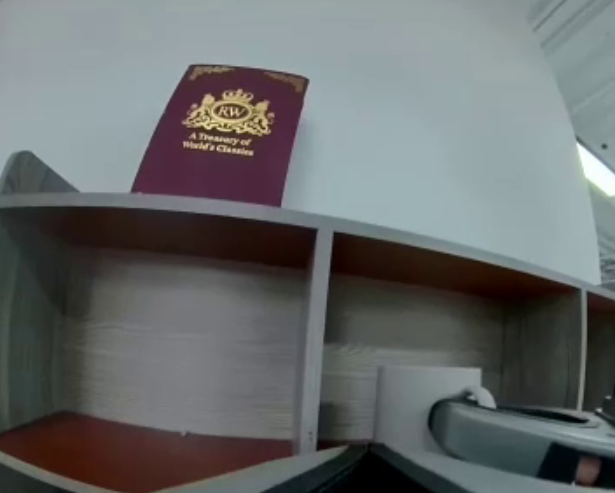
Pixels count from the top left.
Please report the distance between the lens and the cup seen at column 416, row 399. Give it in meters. That's 0.119 m.
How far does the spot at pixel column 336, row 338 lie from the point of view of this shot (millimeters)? 295 mm.
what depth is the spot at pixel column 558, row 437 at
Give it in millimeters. The depth is 53 mm.
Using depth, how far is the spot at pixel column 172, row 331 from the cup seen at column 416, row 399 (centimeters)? Around 26.6 cm.
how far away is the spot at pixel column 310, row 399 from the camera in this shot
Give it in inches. Depth: 6.1 in.
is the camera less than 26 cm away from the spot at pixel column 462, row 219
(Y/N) N
